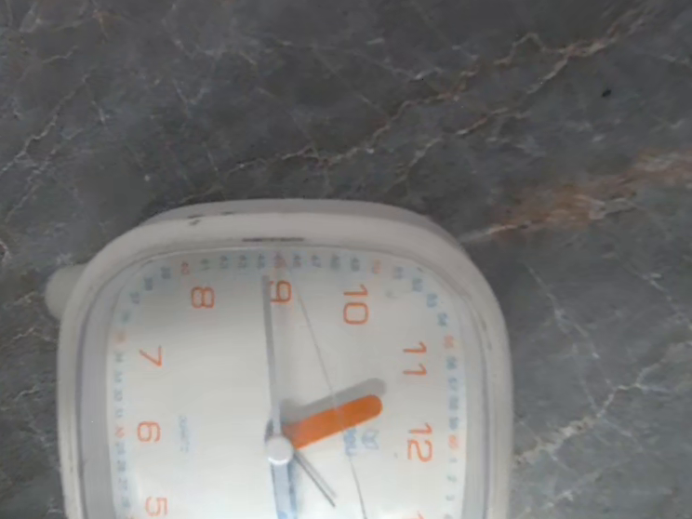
Question: What's the distance from my viewpoint to the point at x=102, y=139? In centimetres, please. Answer in a sentence.
Answer: Its depth is about 16.2 centimeters.

Question: How far away does the point at x=183, y=398 sit from the point where this was shot? In centimetres, please. Tell me briefly.
Answer: Around 13.2 centimeters.

Question: What distance separates the point at x=416, y=300 from the camera? In centimetres, please. Tell me briefly.
Answer: Estimated at 13.1 centimeters.

Question: Tell me how far into the scene the point at x=248, y=518 sits, measured from the camera. In centimetres, please. Answer in a sentence.
Answer: The depth is 13.5 centimeters.

Question: For this image, is the point at x=642, y=132 less than 34 centimeters away from the camera?
Answer: Yep

Question: I want to know how far the point at x=334, y=510 is from the camera. In centimetres, please. Answer in a sentence.
Answer: I'd estimate 13.5 centimeters.

Question: Guess how far the point at x=463, y=212 is from the lens. In centimetres, please. Tell me briefly.
Answer: Roughly 15.4 centimeters from the viewpoint.

